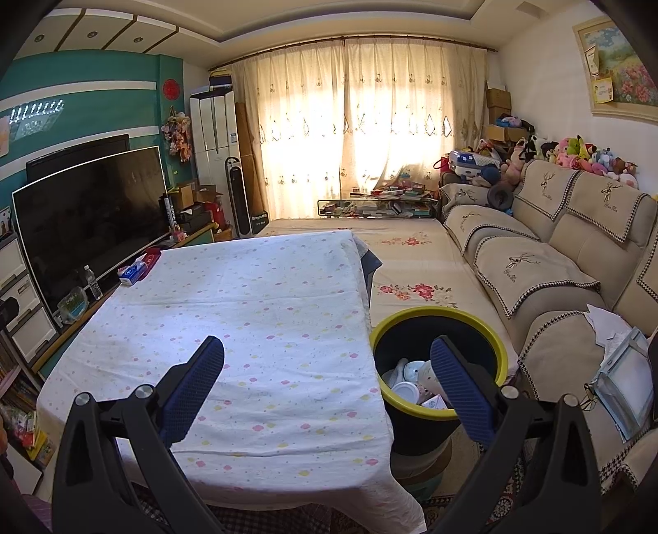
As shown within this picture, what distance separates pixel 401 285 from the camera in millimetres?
1400

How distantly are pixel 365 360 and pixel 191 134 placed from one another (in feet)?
9.558

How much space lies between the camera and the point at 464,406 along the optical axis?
7.2cm

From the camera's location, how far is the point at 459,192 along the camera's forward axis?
188.1cm

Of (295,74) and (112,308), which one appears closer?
(112,308)

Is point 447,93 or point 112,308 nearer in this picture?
point 112,308

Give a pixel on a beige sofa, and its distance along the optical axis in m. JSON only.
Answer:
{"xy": [535, 263], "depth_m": 0.869}

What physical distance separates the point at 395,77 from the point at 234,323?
2964mm

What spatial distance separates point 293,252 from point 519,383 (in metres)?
0.992

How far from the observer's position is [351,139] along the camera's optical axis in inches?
103.25

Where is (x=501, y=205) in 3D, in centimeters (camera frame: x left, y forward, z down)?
(-147.0, 170.7, -53.3)

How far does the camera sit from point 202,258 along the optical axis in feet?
1.969

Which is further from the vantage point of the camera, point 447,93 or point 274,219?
point 274,219

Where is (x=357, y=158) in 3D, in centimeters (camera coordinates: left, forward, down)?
(-34.9, 271.5, -127.3)

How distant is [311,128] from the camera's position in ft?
8.586

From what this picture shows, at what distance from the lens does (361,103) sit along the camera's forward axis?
238.1 cm

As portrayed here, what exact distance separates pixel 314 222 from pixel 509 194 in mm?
1959

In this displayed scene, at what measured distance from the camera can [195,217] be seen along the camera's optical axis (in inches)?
83.09
